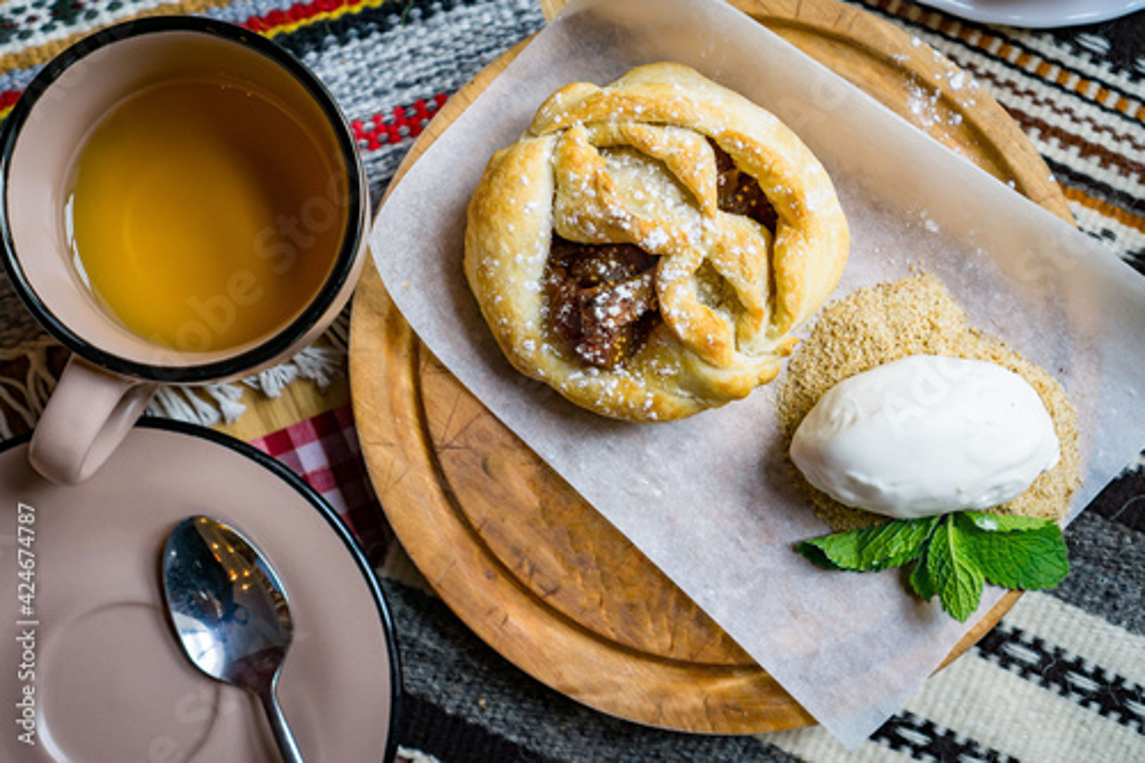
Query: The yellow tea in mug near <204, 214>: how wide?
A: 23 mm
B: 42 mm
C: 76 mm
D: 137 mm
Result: C
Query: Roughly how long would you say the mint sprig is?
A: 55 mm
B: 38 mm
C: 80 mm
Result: C
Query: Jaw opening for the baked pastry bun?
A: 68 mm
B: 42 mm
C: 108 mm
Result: C
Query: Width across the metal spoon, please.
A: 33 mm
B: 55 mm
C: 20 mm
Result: A
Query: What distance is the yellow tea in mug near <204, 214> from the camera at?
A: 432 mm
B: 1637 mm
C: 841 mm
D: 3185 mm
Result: A
